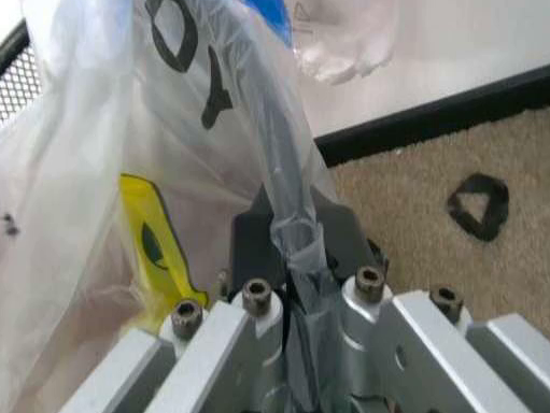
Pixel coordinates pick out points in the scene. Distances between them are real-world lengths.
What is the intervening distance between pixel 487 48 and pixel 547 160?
125 mm

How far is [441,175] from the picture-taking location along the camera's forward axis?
476 mm

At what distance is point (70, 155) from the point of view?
0.14 m

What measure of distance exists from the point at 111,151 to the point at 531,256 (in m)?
0.44

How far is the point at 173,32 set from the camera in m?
0.13

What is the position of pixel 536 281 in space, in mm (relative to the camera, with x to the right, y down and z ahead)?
(276, 59, 394)

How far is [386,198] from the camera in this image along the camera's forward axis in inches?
19.51

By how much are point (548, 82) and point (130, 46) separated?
19.09 inches

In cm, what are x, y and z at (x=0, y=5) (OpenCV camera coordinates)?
(-33.2, -18.2, 39.0)

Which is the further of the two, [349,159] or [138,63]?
[349,159]

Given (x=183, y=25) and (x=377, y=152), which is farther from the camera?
(x=377, y=152)

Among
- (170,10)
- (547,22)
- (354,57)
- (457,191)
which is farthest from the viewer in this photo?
(457,191)

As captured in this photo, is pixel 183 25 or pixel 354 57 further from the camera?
pixel 354 57

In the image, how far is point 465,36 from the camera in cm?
39.9

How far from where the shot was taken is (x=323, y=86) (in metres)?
0.45

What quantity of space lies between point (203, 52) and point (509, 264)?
1.348ft

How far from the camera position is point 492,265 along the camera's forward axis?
0.41m

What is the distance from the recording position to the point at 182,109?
140 millimetres

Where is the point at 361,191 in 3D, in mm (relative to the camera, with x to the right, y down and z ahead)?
(122, -16, 515)

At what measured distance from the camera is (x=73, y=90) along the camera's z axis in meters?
0.13

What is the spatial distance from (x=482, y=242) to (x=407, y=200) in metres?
0.09

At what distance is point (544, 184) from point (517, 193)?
27 mm

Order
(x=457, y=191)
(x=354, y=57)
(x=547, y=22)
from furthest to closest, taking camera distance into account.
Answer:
(x=457, y=191), (x=547, y=22), (x=354, y=57)
